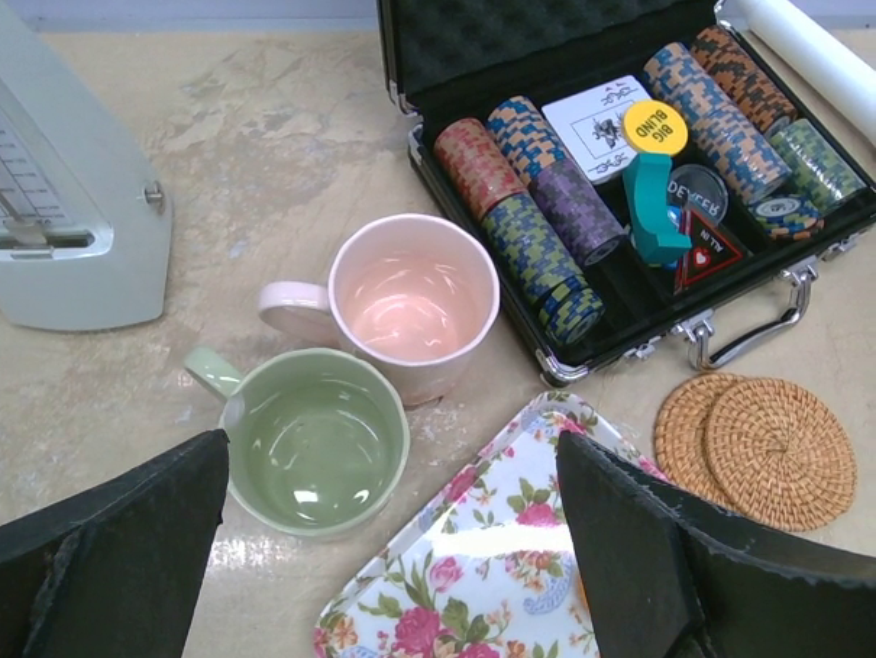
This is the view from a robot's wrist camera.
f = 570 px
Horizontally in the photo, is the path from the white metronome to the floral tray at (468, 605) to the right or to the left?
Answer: Right
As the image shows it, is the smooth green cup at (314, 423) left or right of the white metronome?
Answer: Right
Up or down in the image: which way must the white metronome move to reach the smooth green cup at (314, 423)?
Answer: Down
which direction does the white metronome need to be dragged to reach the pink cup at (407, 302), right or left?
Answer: Right
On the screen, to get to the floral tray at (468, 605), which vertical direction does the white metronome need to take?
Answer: Down
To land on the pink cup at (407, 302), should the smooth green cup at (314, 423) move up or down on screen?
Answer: Up
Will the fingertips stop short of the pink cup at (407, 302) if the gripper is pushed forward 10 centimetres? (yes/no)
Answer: Yes
